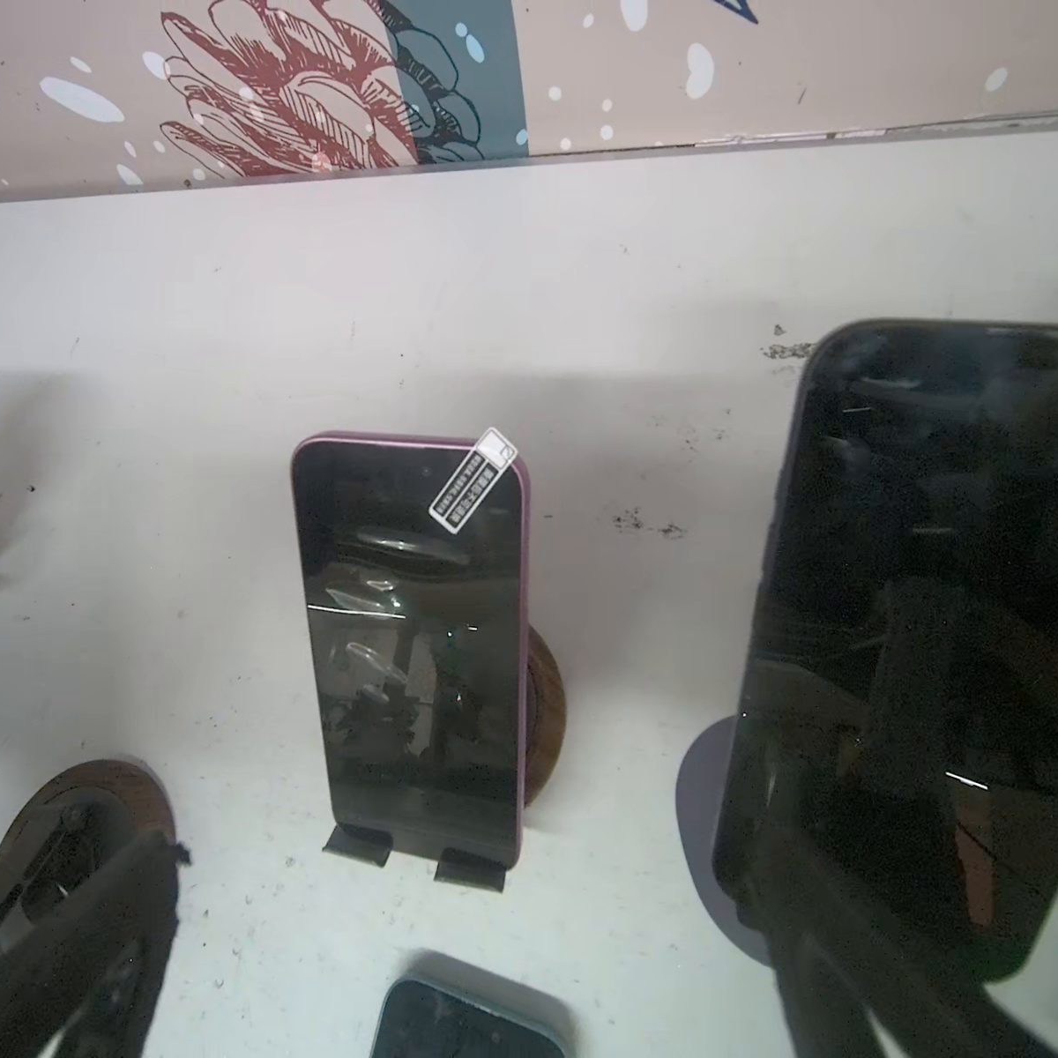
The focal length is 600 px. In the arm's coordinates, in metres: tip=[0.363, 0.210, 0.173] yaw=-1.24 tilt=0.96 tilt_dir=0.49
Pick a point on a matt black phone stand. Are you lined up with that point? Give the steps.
Matt black phone stand: pixel (467, 865)
Where the gripper would land if it went straight down: (553, 854)
Gap right in the picture ~ -0.028 m
Gap up in the picture ~ -0.003 m
Picture right, in the arm's axes = (cos(yaw), sin(yaw)) = (cos(-1.24), sin(-1.24)) = (0.325, -0.946)
Picture up, in the arm's axes = (-sin(yaw), cos(yaw)) = (0.946, 0.325)
Move = gap right * picture right + gap up * picture up = -0.028 * (0.325, -0.946) + (-0.003) * (0.946, 0.325) = (-0.012, 0.026) m
Goal = tip + move = (0.363, 0.210) + (-0.012, 0.026) = (0.351, 0.236) m
Distance to move = sqrt((-0.012)**2 + 0.026**2) = 0.029 m
Lined up (within 0.02 m)? 0.029 >= 0.02, so no
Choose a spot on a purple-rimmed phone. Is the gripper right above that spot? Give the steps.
Purple-rimmed phone: pixel (416, 631)
Where the gripper would land if it went straight down: (553, 854)
Gap right in the picture ~ -0.029 m
Gap up in the picture ~ 0.057 m
Picture right, in the arm's axes = (cos(yaw), sin(yaw)) = (cos(-1.24), sin(-1.24)) = (0.325, -0.946)
Picture up, in the arm's axes = (-sin(yaw), cos(yaw)) = (0.946, 0.325)
Move = gap right * picture right + gap up * picture up = -0.029 * (0.325, -0.946) + 0.057 * (0.946, 0.325) = (0.044, 0.046) m
Goal = tip + move = (0.363, 0.210) + (0.044, 0.046) = (0.407, 0.256) m
Distance to move = sqrt(0.044**2 + 0.046**2) = 0.064 m
Lined up (within 0.02 m)? 0.064 >= 0.02, so no
